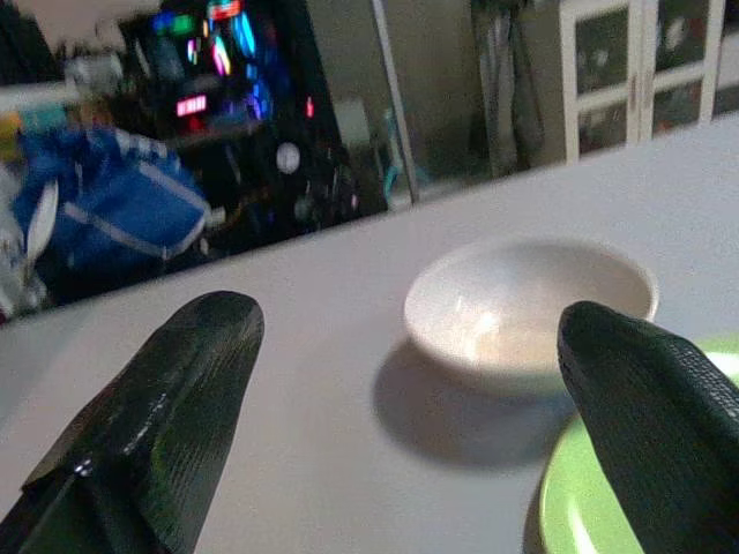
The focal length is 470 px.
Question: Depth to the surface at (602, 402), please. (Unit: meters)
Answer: 0.085 m.

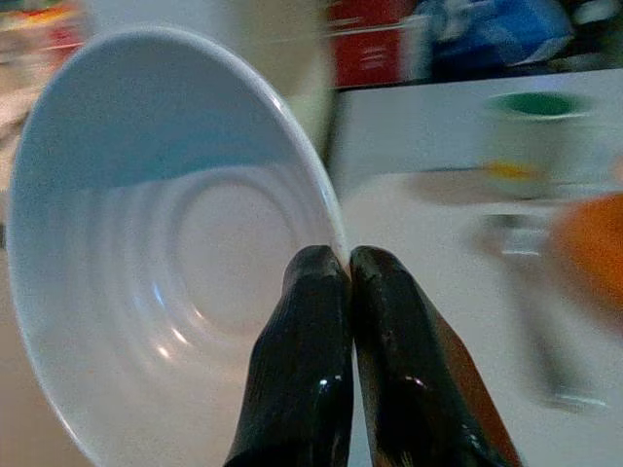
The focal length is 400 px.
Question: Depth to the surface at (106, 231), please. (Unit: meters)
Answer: 0.171 m.

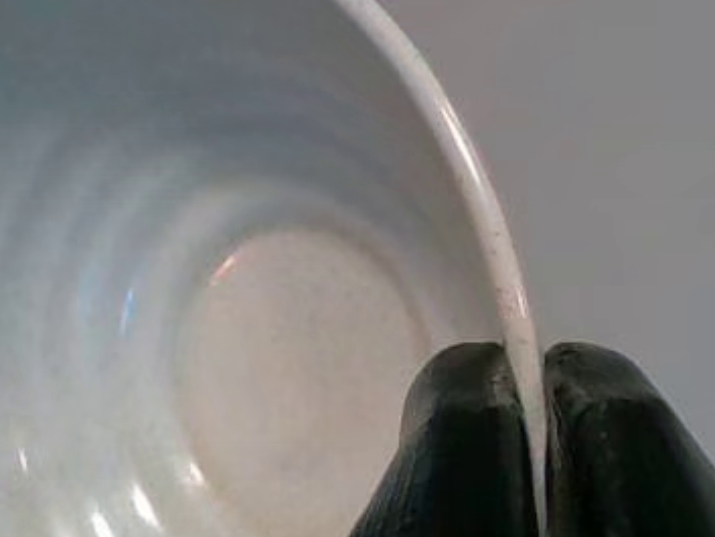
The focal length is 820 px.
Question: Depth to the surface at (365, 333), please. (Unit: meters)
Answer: 0.145 m.

